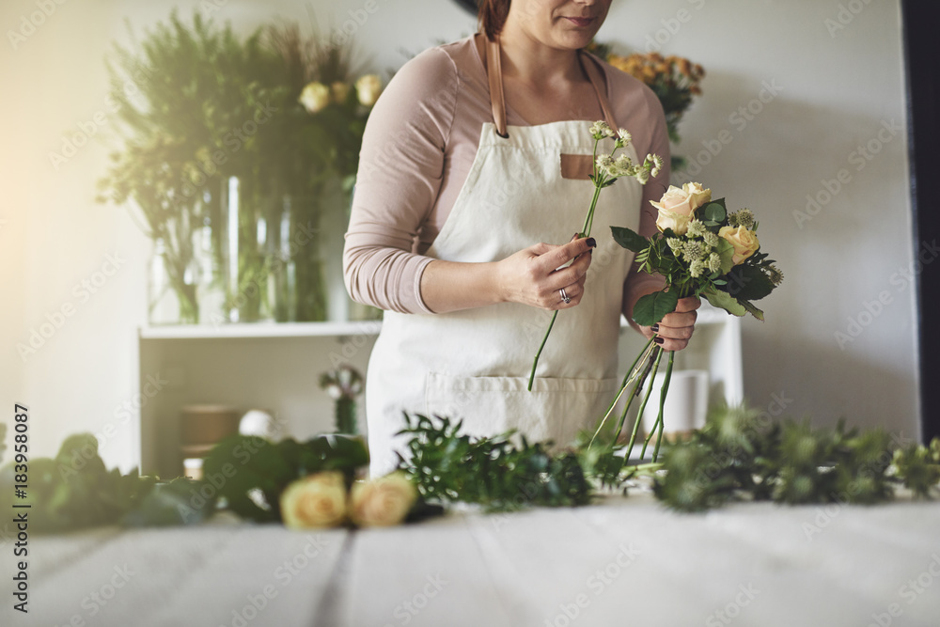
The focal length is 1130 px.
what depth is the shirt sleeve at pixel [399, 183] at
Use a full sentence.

The shirt sleeve at pixel [399, 183] is at a depth of 164.1 cm.

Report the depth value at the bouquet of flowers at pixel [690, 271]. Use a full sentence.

Looking through the camera, the bouquet of flowers at pixel [690, 271] is about 129.1 cm away.

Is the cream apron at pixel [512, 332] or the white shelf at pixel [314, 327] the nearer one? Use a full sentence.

Comparing how far the cream apron at pixel [512, 332] and the white shelf at pixel [314, 327] are from the camera, the nearer is the cream apron.

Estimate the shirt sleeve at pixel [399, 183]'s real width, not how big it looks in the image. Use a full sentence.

The real width of the shirt sleeve at pixel [399, 183] is roughly 12.3 cm.

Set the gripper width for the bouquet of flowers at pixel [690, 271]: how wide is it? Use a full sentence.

In reality, the bouquet of flowers at pixel [690, 271] is 19.4 cm wide.

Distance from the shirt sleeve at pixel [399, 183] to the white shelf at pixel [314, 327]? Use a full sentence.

The distance separating the white shelf at pixel [314, 327] and the shirt sleeve at pixel [399, 183] is roughly 99.0 cm.

